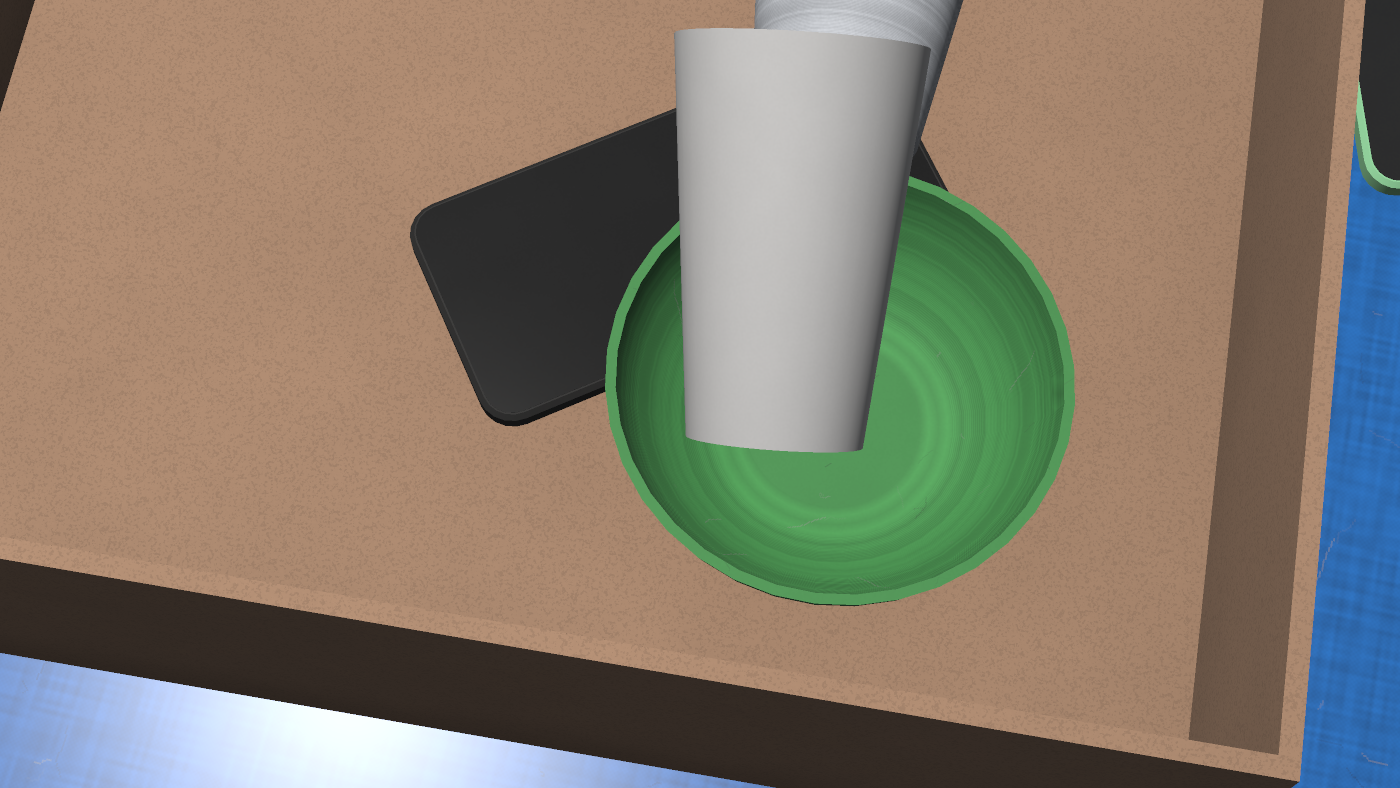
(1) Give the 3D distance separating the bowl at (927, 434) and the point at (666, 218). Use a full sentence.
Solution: In the real scene, the bowl at (927, 434) and the point at (666, 218) are separated by 104 mm, point to point.
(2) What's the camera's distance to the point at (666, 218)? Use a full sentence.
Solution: Looking through the camera, the point at (666, 218) is about 705 mm away.
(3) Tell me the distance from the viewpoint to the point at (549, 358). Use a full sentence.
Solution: Measured from the camera, the point at (549, 358) is 689 mm away.
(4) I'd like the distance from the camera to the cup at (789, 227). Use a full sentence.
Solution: In camera coordinates, the cup at (789, 227) has a depth of 598 mm.
